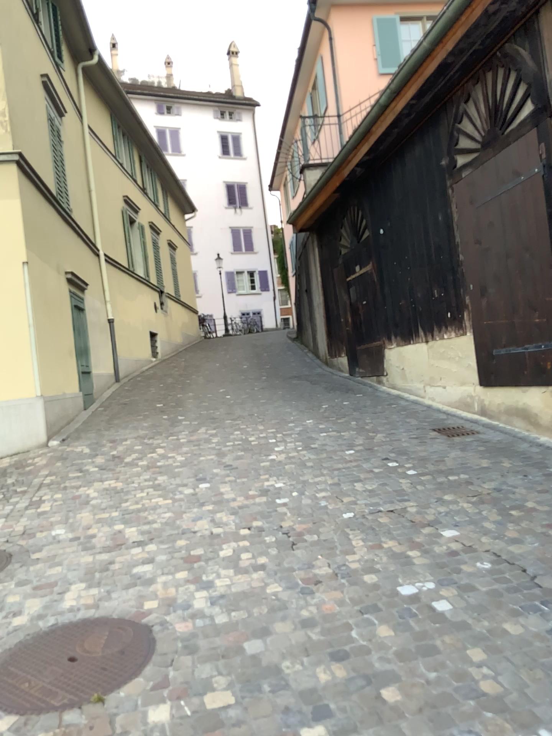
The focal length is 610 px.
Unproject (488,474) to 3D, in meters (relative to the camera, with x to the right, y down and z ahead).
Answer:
(1.70, 0.87, 4.92)

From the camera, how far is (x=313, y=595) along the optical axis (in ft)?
10.3

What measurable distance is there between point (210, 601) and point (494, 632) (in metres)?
1.40

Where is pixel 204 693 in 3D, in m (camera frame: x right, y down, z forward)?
(-0.29, 1.29, 2.41)

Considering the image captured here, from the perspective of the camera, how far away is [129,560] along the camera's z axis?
3816mm

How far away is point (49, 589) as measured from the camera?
11.5 ft

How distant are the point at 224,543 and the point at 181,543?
0.98 feet

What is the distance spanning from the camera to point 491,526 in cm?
383

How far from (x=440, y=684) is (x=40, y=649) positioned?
180cm

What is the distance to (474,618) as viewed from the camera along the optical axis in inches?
111

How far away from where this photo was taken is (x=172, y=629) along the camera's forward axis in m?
2.93

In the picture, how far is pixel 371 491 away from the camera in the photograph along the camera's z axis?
4.78m

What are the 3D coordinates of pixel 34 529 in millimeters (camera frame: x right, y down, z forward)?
(-1836, 1235, 4621)

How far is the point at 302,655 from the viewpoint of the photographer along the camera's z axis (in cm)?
262

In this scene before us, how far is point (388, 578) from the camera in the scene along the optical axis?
10.7 ft
